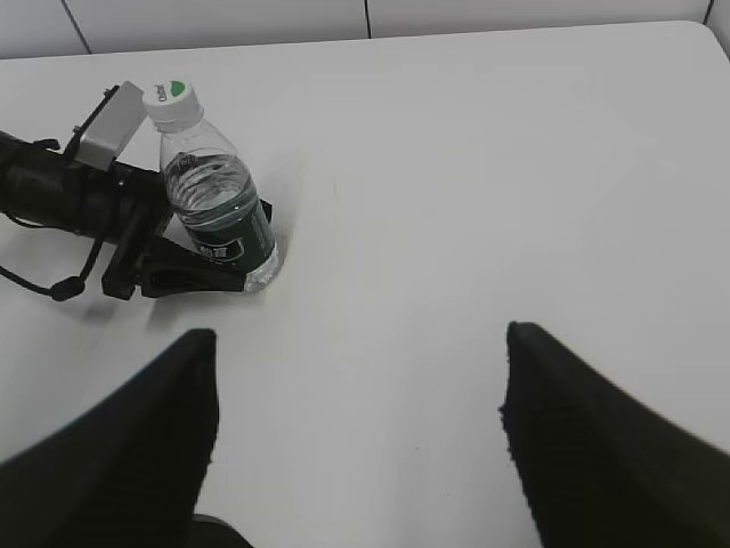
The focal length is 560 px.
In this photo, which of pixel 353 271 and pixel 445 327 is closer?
pixel 445 327

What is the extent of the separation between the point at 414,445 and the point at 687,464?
306mm

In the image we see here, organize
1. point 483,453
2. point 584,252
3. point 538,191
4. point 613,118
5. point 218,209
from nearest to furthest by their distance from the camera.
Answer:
point 483,453
point 218,209
point 584,252
point 538,191
point 613,118

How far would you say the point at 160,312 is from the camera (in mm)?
456

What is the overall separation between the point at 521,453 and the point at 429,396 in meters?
0.276

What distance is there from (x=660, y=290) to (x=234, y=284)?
31.8 cm

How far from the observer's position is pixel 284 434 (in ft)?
1.231

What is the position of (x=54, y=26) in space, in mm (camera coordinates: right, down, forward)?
(-417, -301, 750)

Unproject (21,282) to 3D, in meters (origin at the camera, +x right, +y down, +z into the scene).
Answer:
(-0.287, 0.025, 0.467)

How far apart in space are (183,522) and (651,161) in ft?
1.670

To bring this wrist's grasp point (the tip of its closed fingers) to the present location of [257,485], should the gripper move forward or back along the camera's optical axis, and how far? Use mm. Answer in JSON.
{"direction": "forward", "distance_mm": 234}

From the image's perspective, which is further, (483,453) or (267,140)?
(267,140)

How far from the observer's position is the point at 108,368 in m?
0.426

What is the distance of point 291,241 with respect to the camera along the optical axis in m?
0.491

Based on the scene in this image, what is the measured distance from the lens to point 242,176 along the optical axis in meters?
0.394

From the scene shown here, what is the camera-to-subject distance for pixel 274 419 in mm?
383

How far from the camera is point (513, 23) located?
697 mm

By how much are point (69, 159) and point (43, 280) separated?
15.7cm

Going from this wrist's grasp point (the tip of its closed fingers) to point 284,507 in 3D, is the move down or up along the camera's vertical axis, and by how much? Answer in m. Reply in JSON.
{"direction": "down", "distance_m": 0.130}

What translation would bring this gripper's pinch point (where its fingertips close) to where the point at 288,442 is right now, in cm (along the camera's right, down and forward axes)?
(-5.2, 10.0, 25.0)

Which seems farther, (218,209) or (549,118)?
(549,118)

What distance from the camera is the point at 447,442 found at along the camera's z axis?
35.8 centimetres

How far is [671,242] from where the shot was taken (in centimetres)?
44.1

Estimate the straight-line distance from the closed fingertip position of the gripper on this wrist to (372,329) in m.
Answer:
0.302

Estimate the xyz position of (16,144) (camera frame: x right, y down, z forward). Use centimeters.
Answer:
(-25.2, -7.8, 40.6)

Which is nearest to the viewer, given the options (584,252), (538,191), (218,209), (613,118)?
(218,209)

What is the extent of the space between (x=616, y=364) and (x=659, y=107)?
29.8 cm
